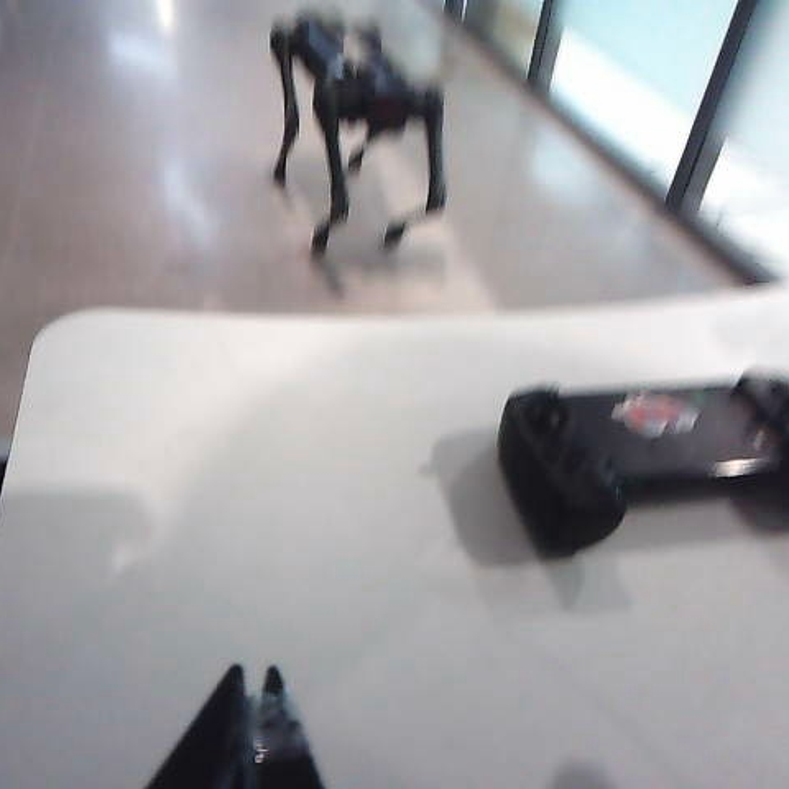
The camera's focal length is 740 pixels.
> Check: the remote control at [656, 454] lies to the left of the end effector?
Nope.
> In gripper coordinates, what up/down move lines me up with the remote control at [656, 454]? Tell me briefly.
The gripper should go 16.8 cm down.
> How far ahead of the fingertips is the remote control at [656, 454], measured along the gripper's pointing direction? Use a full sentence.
The axial distance from the jaws to the remote control at [656, 454] is 31.2 cm.
